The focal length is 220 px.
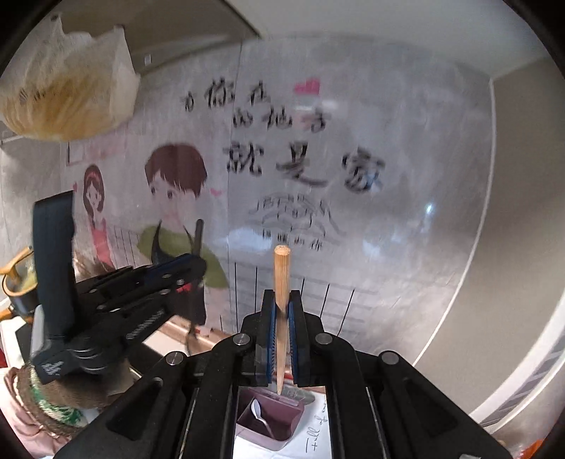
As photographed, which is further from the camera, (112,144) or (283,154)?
(112,144)

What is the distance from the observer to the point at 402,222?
263 millimetres

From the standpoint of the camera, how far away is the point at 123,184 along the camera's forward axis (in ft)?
1.322

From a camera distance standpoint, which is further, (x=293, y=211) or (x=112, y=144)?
(x=112, y=144)

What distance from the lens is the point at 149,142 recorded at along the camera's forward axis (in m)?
0.342

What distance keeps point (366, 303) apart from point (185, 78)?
0.494m

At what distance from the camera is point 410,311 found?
11.85 inches

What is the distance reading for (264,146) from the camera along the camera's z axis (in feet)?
0.937

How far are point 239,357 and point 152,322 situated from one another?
3.05 inches

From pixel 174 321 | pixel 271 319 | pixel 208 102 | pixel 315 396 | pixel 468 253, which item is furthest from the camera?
pixel 174 321

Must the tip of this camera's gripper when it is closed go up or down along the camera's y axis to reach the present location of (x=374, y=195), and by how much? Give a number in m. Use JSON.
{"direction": "up", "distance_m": 0.094}

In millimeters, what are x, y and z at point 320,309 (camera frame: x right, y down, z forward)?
(66, 118, 350)

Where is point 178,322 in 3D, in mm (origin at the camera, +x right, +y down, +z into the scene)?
(-273, 218, 500)

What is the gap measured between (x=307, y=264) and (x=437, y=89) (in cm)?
33.0

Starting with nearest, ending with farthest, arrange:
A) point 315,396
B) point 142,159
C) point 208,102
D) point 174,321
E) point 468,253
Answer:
point 468,253 → point 208,102 → point 142,159 → point 315,396 → point 174,321

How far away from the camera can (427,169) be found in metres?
0.228

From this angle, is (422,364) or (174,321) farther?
(174,321)

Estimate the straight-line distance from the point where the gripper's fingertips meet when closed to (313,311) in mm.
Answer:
248

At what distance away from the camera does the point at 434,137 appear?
0.209 meters

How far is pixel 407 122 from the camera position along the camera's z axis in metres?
0.215

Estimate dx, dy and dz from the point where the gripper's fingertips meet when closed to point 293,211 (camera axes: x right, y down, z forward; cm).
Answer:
(1.7, -7.6, 17.7)

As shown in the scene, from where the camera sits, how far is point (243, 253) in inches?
14.05

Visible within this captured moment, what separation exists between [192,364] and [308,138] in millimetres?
276

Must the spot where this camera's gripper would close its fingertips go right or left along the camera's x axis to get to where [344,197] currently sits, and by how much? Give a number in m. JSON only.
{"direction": "right", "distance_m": 0.082}

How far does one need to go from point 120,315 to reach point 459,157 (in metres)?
0.388

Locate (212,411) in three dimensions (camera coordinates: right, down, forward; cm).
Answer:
(-1.9, 4.6, 4.3)

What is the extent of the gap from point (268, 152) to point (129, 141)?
1.115ft
